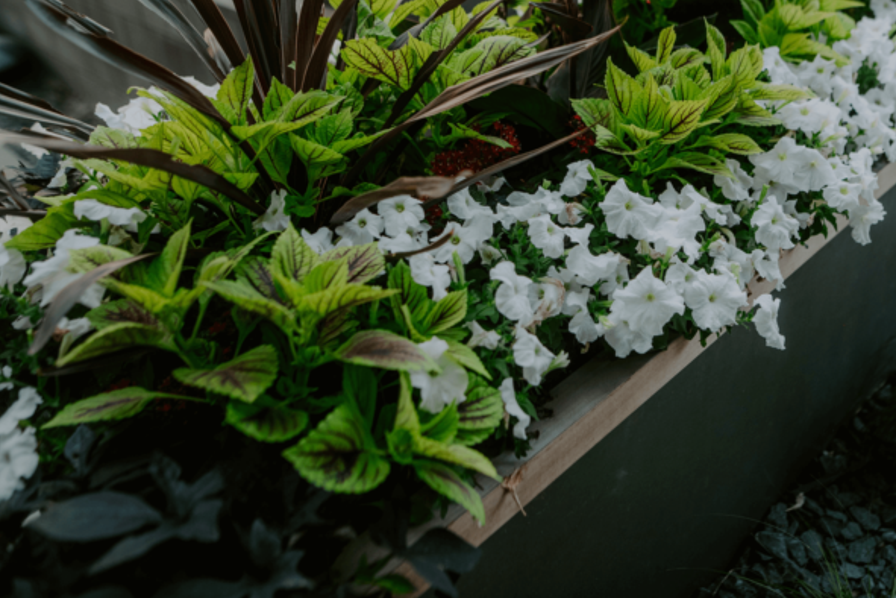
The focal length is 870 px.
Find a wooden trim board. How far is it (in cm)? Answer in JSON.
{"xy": [605, 406], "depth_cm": 81.8}
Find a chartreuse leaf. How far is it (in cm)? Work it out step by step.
Position in the image: (105, 407)
Opposite edges: (43, 425), (175, 395)
Size in the image = √((175 − 43)² + (425 − 395)²) = 135 px
True size ≈ 10.3 cm
Distance from the camera = focal length × true size / size in the image = 870 × 10.3 / 135 = 66.4 cm
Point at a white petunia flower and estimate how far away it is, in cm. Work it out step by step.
Position in the image: (61, 273)
Opposite edges: (43, 305), (84, 236)
Size in the image = √((84 − 43)² + (305 − 236)²) = 80 px
True size ≈ 6.6 cm
Distance from the camera = focal length × true size / size in the image = 870 × 6.6 / 80 = 71.8 cm
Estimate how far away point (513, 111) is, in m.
1.016
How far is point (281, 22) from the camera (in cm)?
92.4
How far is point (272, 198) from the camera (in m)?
0.837
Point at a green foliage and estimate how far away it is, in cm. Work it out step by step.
Position in the image: (682, 108)
Opposite edges: (592, 126), (807, 93)
Size in the image = √((807 − 592)² + (126 − 93)²) = 218 px
True size ≈ 23.7 cm
Distance from the camera = focal length × true size / size in the image = 870 × 23.7 / 218 = 94.6 cm
